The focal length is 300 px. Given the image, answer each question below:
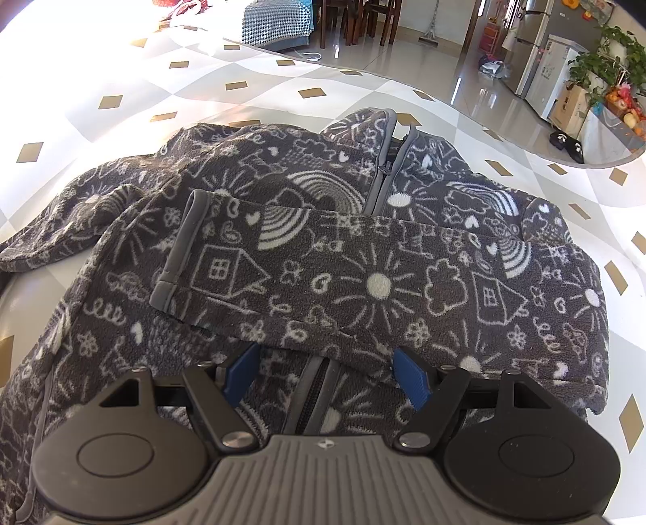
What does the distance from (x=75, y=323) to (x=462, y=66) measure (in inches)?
134.08

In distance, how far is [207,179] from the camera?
8.29 inches

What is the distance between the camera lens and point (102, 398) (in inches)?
2.45

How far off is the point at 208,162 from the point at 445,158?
23.9 centimetres

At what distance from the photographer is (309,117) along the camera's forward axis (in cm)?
38.2

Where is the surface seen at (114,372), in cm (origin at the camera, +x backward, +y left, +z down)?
(-13.2, 11.7, 5.1)

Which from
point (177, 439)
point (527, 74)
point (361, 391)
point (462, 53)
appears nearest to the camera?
point (177, 439)

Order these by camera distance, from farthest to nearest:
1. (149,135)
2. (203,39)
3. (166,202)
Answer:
(203,39)
(149,135)
(166,202)

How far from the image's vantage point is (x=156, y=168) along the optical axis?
21.4cm

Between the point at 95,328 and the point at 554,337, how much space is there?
29.2 cm

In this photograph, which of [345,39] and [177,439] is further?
[345,39]

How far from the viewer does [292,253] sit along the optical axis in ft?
0.616

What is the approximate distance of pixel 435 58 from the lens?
2186 millimetres

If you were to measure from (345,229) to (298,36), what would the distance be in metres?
1.925

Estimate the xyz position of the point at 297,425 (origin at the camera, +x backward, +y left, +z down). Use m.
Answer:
(-0.129, 0.013, 0.068)

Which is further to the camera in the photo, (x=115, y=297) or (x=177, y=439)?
(x=115, y=297)

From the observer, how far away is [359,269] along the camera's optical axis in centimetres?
18.4

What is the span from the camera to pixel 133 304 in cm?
15.1

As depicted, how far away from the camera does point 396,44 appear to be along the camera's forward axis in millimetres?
2267

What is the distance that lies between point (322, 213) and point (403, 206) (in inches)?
2.64

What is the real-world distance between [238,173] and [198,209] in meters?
0.055

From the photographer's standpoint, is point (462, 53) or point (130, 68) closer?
point (130, 68)

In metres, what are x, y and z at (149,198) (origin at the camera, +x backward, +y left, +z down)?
(-0.185, 0.126, -0.059)
